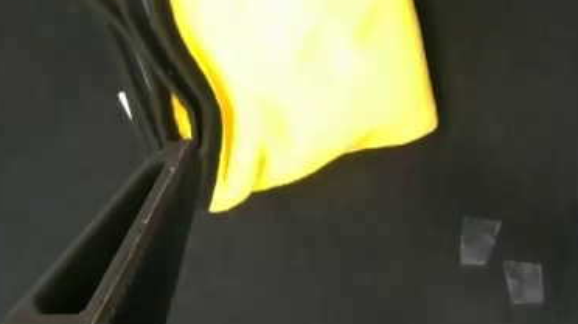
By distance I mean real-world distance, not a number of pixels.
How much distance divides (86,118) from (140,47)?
0.349ft

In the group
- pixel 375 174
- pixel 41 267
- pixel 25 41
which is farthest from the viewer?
pixel 41 267

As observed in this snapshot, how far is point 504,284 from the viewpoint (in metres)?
0.273

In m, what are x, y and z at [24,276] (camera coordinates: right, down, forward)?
(-0.174, 0.076, 0.349)

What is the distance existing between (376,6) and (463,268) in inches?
6.07

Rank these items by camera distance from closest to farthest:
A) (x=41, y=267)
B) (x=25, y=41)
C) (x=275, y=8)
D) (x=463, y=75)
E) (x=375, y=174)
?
(x=275, y=8), (x=463, y=75), (x=375, y=174), (x=25, y=41), (x=41, y=267)

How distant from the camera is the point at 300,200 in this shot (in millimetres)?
293

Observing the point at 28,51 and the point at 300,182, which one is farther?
the point at 28,51

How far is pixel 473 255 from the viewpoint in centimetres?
27.4

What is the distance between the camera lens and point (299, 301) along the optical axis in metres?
0.306

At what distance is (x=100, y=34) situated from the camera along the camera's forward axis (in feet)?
0.993

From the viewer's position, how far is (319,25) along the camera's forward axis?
0.742 feet

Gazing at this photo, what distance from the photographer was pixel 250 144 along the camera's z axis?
23.5 cm

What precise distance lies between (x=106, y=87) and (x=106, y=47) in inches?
0.91

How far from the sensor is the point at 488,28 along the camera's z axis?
9.81 inches

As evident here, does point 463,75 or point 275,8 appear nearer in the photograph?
point 275,8

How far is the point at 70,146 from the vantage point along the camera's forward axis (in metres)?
0.321

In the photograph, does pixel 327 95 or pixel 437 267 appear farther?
pixel 437 267

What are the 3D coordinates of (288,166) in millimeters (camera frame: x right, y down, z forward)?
(0, 2, 236)

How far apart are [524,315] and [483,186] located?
82mm

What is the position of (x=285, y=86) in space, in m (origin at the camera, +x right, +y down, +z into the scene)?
(-0.001, -0.035, 0.232)

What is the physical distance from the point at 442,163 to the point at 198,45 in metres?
0.140

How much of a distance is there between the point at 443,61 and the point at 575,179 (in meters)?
0.095
